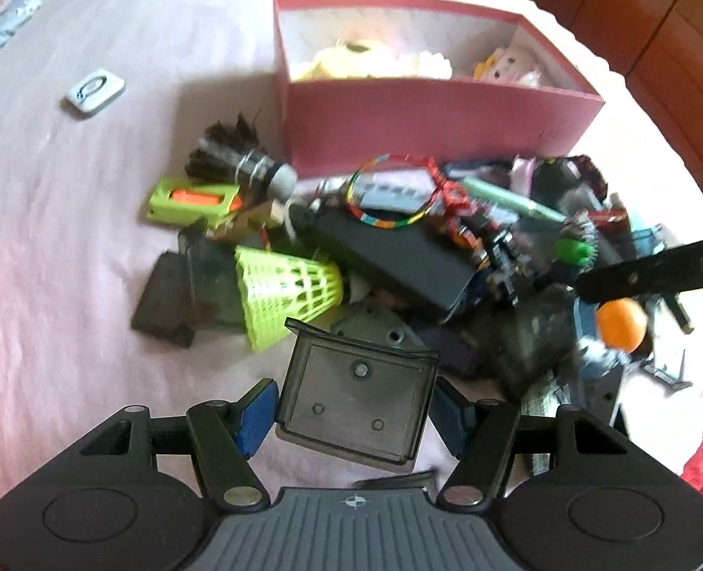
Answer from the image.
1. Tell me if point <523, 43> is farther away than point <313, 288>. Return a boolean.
true
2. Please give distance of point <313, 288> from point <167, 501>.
The 3D distance between point <313, 288> and point <167, 501> comes to 6.5 in.
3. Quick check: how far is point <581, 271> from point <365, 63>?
The segment joining point <581, 271> and point <365, 63> has a length of 8.1 in.
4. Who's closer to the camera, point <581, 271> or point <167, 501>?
Of the two, point <581, 271> and point <167, 501>, the one nearest the camera is point <167, 501>.
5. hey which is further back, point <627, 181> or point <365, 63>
Of point <627, 181> and point <365, 63>, the one sitting further away is point <627, 181>.
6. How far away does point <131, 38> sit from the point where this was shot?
The scene depth at point <131, 38> is 15.6 in.
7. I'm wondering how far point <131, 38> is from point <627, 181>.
In the real scene, point <627, 181> and point <131, 38> are separated by 27.5 in, point to point.
